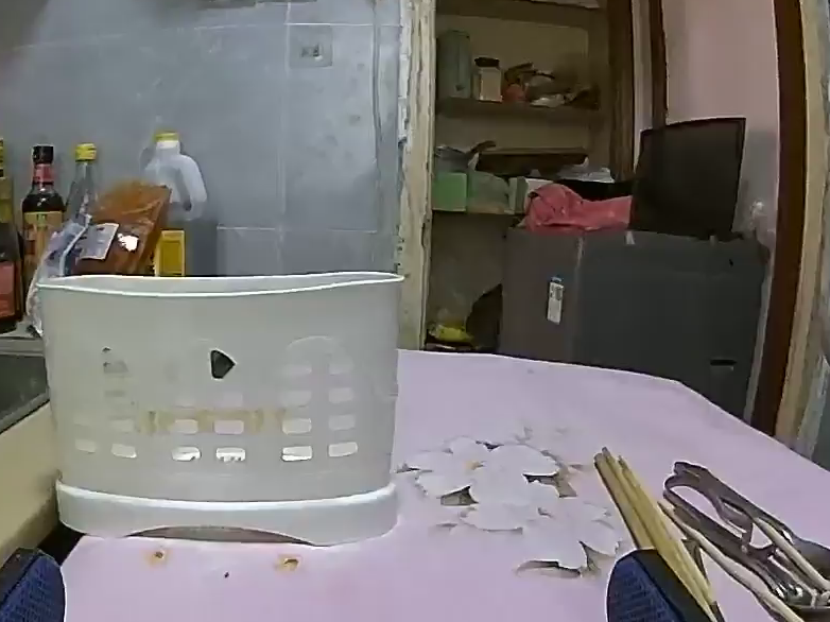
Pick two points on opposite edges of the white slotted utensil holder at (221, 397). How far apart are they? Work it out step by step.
Actual size: about 17.7 cm
Edges: (52, 408), (395, 408)
Size in pixels = 395 - 52 = 343 px
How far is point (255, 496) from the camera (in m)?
0.314
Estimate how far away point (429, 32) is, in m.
0.849
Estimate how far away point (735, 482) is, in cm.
37.7
